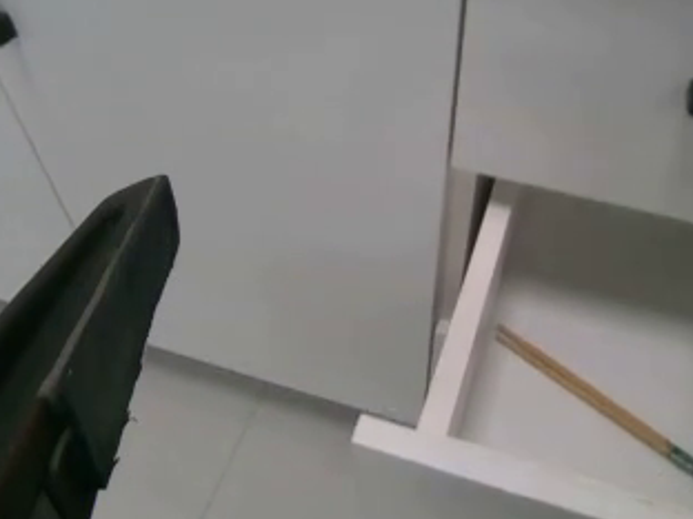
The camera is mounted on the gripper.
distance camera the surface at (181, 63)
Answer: The depth is 516 mm.
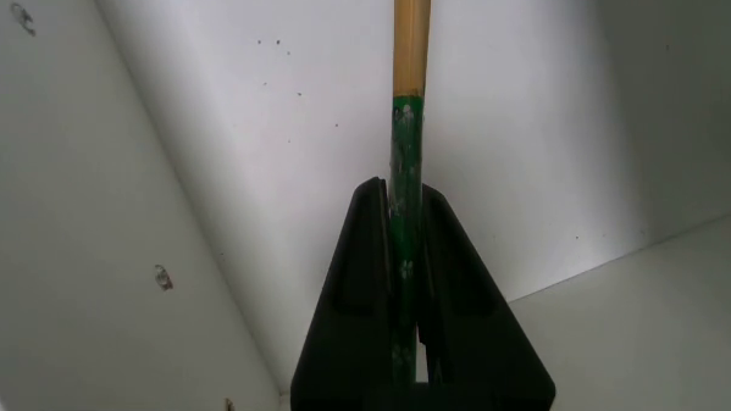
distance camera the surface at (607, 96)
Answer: The depth is 227 mm.
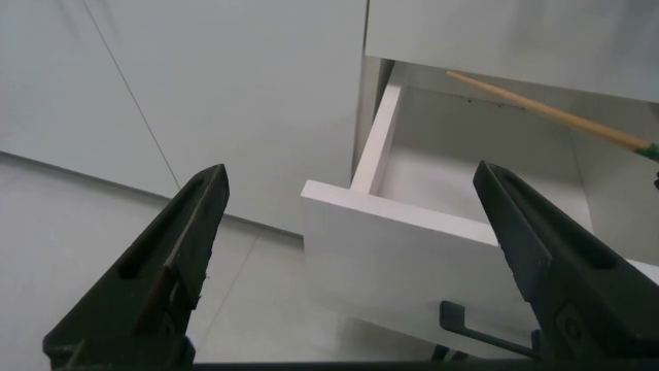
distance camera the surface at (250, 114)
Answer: The depth is 503 mm.
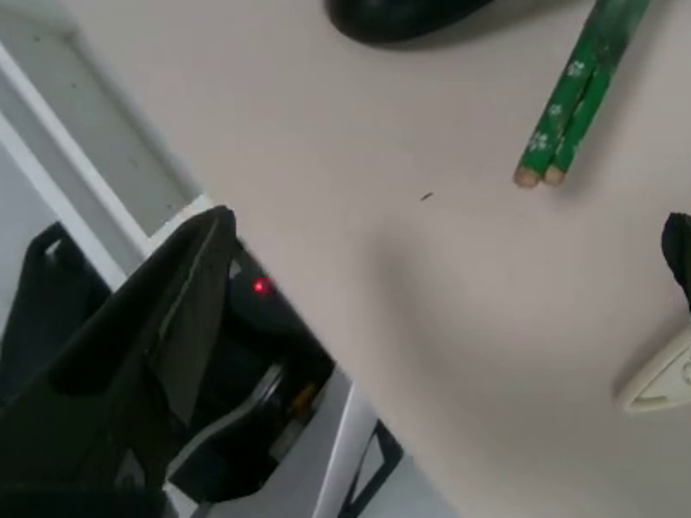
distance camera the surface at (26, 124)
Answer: The depth is 532 mm.
